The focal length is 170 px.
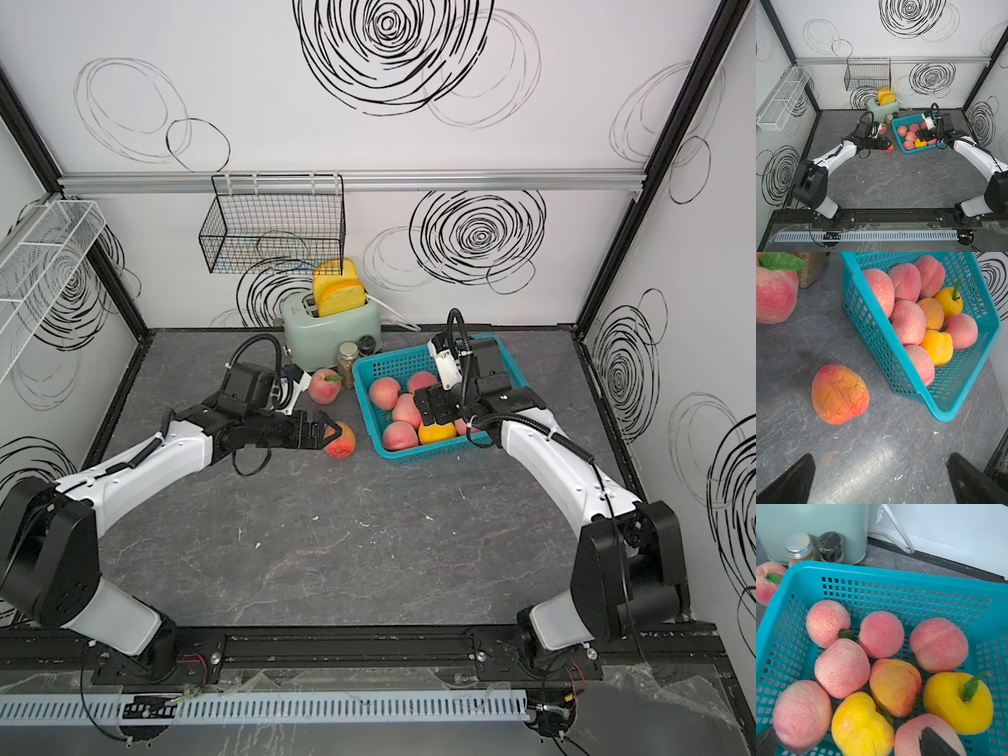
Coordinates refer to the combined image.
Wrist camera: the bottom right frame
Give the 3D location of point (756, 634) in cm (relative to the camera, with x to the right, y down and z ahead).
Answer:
(-15.7, 0.6, 18.3)

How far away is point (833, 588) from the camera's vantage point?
0.262 m

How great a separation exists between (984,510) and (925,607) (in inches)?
9.32

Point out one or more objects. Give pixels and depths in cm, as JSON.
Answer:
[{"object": "peaches", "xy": [841, 667], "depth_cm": 21.4}]

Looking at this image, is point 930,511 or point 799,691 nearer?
point 799,691

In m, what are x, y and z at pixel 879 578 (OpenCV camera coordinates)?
(-0.005, -0.071, 0.247)

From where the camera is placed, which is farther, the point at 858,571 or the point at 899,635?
the point at 899,635

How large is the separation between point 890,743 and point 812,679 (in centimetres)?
15.0

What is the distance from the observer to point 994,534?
0.393 meters

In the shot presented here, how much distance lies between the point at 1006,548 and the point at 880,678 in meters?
0.382

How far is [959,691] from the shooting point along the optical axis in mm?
235

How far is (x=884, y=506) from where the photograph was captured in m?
0.243

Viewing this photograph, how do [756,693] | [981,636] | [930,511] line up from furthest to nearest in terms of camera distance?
1. [930,511]
2. [981,636]
3. [756,693]

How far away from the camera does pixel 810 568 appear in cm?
23.4

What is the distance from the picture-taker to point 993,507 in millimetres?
360

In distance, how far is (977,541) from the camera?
0.409m

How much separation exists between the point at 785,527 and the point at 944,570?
340mm

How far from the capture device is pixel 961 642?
0.259 m
